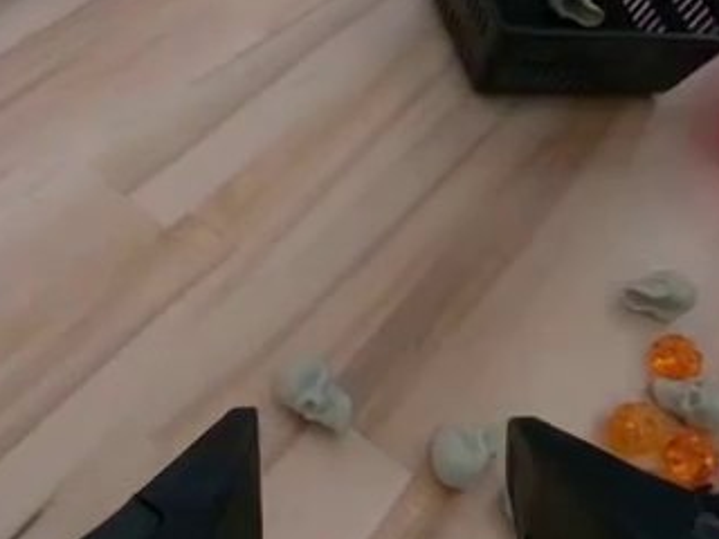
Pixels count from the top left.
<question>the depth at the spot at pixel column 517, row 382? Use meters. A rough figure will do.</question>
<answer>0.30</answer>
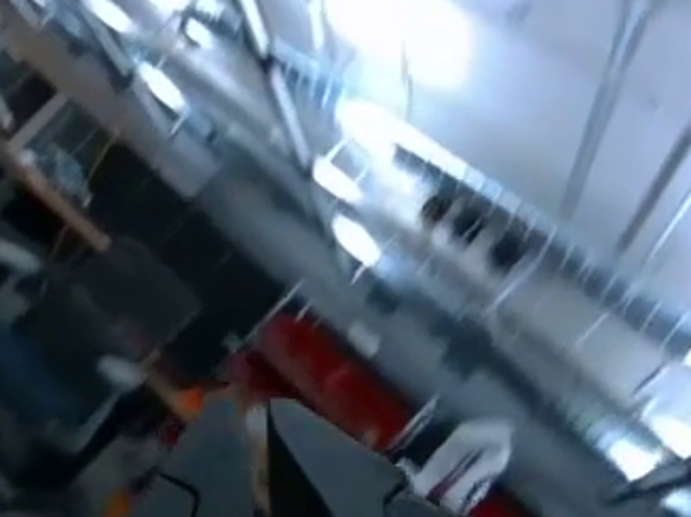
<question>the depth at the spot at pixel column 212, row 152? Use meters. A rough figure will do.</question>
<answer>3.71</answer>
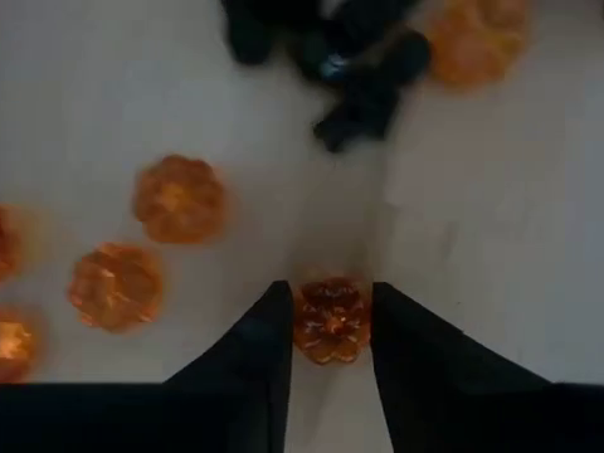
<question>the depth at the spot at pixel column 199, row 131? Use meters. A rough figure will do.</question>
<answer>0.11</answer>
